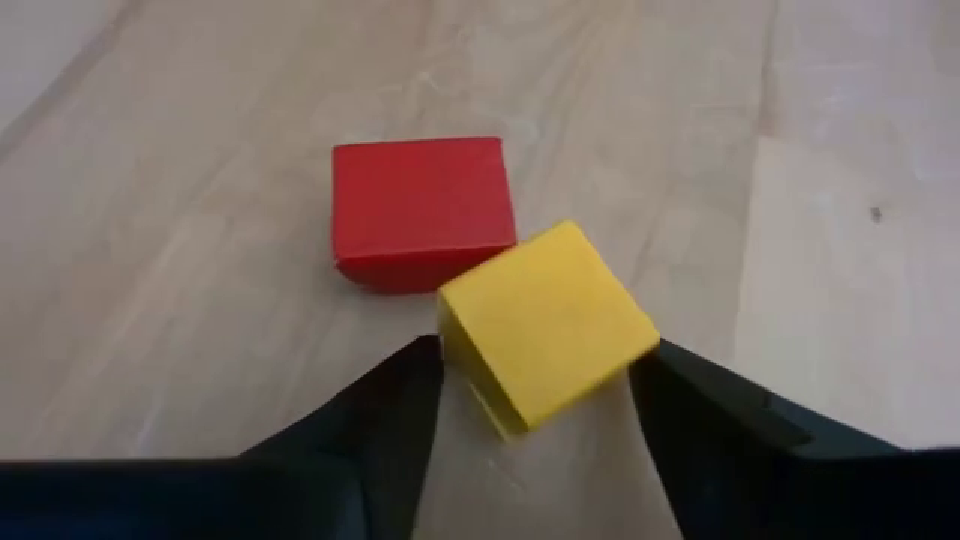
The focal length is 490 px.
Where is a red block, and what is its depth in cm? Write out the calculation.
Pixel: (423, 213)
Endpoints: (332, 221), (512, 210)
Size in the image = √((512 - 332)² + (221 - 210)²) = 180 px
Physical size ≈ 3.7 cm
Distance = focal length · physical size / size in the image = 490 · 3.7 / 180 = 10.1 cm
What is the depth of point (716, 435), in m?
0.07
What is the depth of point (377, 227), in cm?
9.9
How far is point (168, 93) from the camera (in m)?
0.13
